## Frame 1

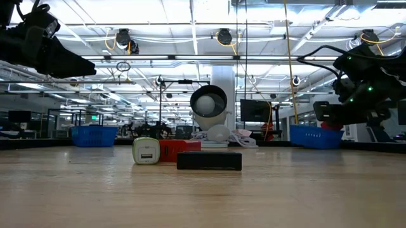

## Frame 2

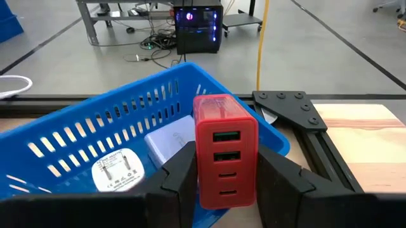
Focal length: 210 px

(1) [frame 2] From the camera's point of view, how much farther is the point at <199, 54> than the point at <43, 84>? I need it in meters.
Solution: 0.43 m
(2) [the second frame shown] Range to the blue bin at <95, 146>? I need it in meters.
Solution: 0.17 m
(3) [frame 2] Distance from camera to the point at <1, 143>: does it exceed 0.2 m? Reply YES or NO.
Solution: NO
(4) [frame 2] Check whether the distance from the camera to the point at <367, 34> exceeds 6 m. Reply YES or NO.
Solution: NO
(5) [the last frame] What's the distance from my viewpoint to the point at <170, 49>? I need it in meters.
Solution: 2.29 m
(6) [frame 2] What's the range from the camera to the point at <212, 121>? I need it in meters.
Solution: 0.08 m
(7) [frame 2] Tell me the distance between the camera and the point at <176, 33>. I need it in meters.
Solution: 2.09 m
